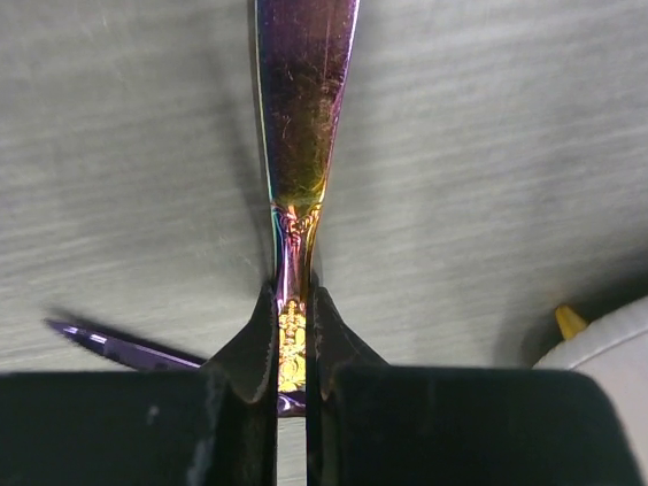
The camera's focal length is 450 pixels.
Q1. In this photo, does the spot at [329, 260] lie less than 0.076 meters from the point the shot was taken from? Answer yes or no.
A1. No

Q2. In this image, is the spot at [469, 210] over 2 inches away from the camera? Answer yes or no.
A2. Yes

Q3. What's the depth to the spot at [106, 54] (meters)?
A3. 0.086 meters

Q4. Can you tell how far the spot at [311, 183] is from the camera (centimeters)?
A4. 11.4 centimeters

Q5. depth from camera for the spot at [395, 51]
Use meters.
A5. 0.094 meters

